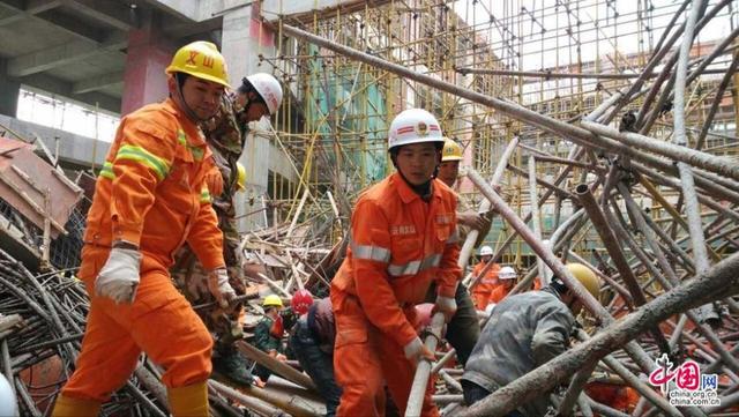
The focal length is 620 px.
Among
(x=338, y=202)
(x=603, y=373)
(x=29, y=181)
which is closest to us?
(x=603, y=373)

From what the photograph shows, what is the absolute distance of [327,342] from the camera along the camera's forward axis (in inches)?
146

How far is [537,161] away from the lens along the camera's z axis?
5004mm

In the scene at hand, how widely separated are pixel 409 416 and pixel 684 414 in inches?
48.3

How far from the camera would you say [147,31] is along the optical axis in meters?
15.9

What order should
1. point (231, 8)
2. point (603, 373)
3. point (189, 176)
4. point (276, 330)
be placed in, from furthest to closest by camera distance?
1. point (231, 8)
2. point (276, 330)
3. point (603, 373)
4. point (189, 176)

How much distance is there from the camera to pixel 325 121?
45.4 ft

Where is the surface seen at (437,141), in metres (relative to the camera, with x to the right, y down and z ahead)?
(0.34, -0.34, 3.14)

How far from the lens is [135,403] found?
346 centimetres

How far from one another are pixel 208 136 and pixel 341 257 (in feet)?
8.01

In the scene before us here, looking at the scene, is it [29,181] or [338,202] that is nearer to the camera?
[29,181]

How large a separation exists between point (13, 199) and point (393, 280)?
5.77 m

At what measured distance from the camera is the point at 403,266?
3.07 m

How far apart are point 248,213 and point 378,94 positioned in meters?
4.94

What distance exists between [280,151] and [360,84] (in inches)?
106

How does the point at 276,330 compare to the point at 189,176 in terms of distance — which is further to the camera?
the point at 276,330

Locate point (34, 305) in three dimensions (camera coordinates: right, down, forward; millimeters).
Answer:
(-2134, 617, 3963)

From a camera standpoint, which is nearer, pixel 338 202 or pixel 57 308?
pixel 57 308

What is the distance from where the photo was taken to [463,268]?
350cm

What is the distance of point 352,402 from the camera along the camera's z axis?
9.41ft

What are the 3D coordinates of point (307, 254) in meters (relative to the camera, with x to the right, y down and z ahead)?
(-1.00, 0.75, 10.05)

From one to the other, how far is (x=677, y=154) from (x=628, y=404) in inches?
94.1

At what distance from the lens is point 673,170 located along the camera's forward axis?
9.63 ft
